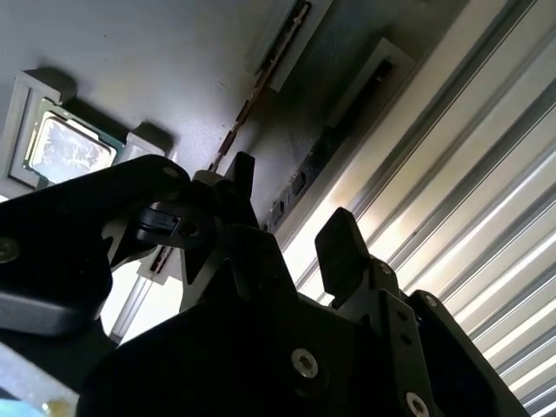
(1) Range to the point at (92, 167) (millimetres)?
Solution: 153 millimetres
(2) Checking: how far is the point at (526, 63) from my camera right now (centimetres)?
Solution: 14.6 centimetres
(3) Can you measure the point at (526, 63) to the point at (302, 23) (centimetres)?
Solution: 10.2 centimetres
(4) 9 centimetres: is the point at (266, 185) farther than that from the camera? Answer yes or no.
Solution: Yes
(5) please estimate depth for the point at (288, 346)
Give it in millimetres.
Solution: 65 millimetres
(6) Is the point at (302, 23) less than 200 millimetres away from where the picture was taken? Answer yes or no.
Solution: Yes
